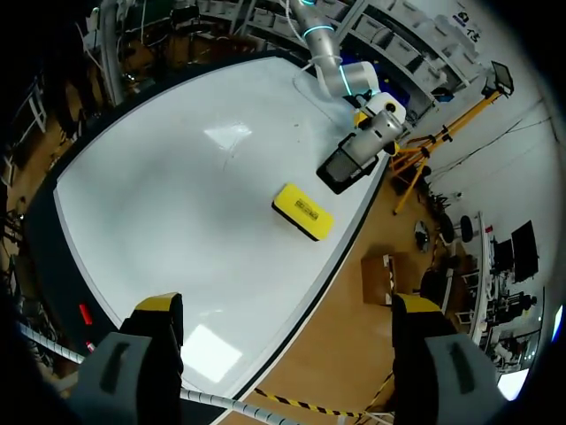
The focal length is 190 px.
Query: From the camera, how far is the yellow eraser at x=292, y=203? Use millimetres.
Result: 317
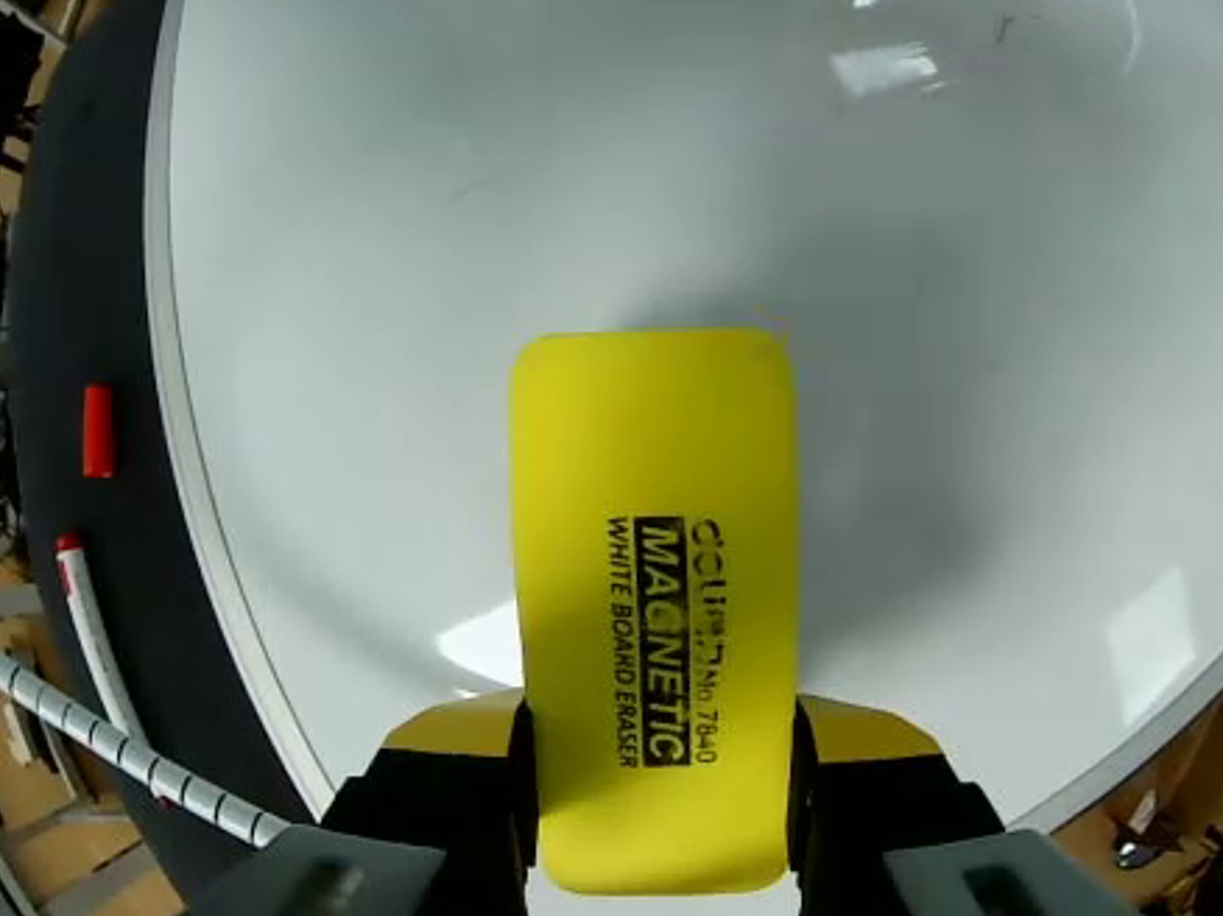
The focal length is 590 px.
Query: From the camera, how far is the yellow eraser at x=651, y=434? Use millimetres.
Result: 90
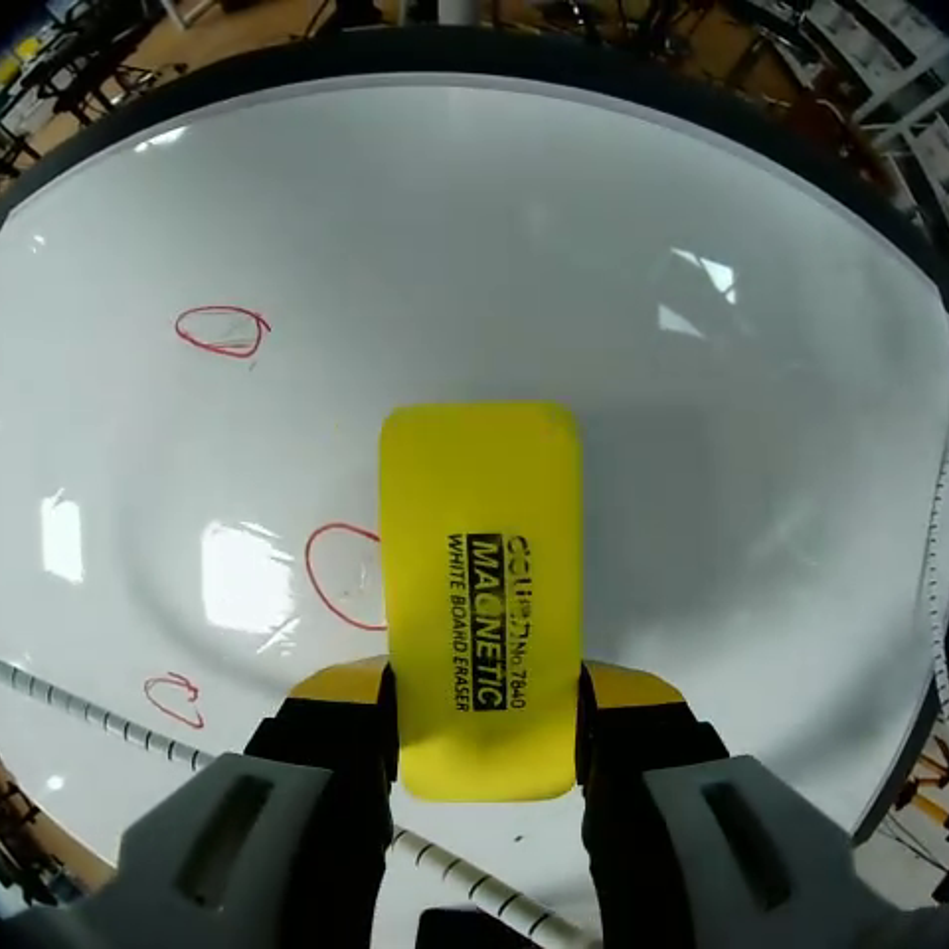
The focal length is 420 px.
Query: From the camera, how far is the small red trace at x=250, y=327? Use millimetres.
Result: 133
